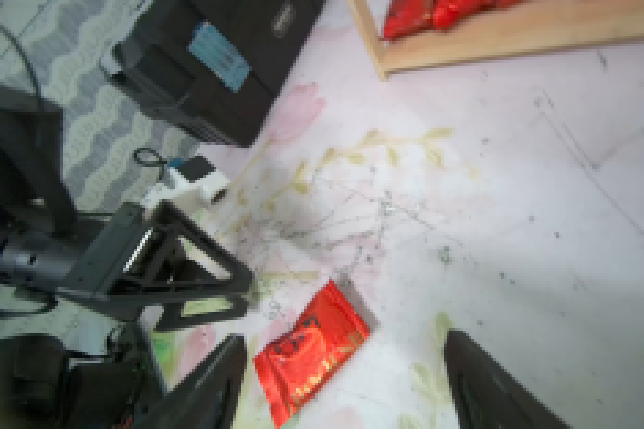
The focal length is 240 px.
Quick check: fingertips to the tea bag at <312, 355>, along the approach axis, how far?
6.1 cm.
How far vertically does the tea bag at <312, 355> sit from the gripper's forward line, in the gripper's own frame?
Down 9.7 cm.
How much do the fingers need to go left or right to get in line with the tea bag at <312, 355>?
Left 2.5 cm.
